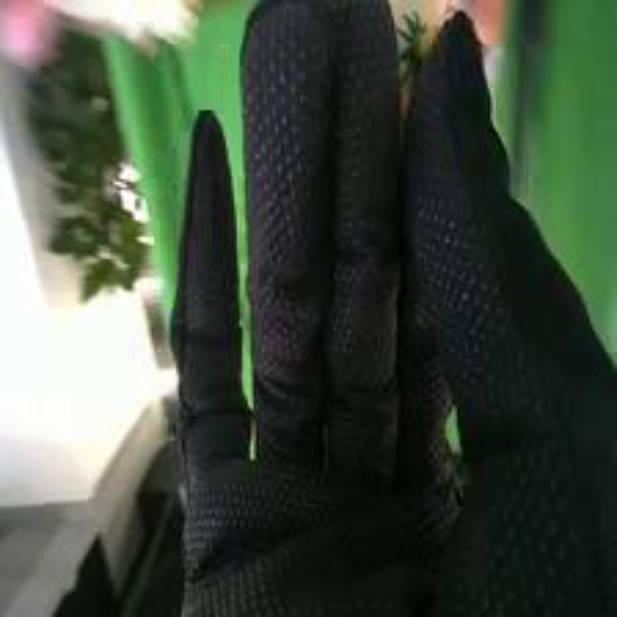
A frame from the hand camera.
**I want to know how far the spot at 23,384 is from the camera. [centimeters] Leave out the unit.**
222.7

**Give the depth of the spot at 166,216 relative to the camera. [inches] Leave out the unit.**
51.7

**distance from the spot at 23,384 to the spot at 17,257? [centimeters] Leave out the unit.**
54.3

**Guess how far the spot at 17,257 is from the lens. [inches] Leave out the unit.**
80.9

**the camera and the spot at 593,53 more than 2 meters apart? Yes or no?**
no

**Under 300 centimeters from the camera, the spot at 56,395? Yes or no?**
yes

